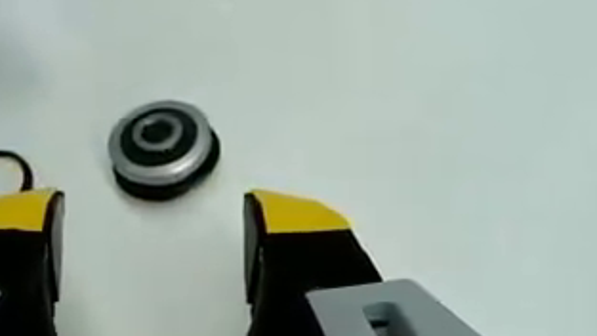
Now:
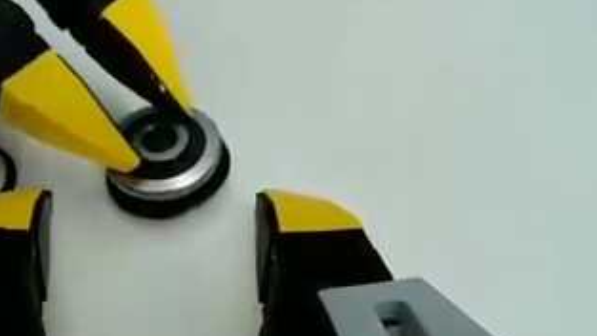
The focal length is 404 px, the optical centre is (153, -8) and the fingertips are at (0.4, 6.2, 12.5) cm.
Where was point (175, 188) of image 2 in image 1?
[172, 173]
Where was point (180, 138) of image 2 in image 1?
[175, 129]
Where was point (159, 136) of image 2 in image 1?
[156, 129]
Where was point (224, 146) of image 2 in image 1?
[214, 135]
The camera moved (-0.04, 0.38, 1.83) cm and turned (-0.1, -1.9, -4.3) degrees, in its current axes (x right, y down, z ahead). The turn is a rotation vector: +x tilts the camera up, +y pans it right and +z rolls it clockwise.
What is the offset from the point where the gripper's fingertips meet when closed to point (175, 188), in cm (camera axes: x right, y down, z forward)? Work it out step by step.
Same point in image 1: (172, 173)
Lens distortion: too large to triangulate
Estimated depth ~ 11.6 cm
Right of the camera ~ 0.7 cm
Down from the camera ~ 6.1 cm
Offset = (right, down, depth) - fingertips = (0.7, 6.1, 11.6) - (0.4, 6.2, 12.5) = (0.3, -0.1, -0.9) cm
Is that point where the fingertips would close? yes
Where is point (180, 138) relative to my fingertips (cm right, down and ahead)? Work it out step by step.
Same point in image 1: (175, 129)
Lens distortion: small
With the camera's turn undone = (175, 129) rotated by (0.1, 1.9, 4.3) degrees = (178, 130)
Parallax in y = 130 - 138 = -8 px, too small to triangulate
Estimated depth ~ 13.1 cm
Right of the camera ~ 0.9 cm
Down from the camera ~ 5.0 cm
Offset = (right, down, depth) - fingertips = (0.9, 5.0, 13.1) - (0.4, 6.2, 12.5) = (0.5, -1.2, 0.6) cm
Is that point where the fingertips would close? maybe
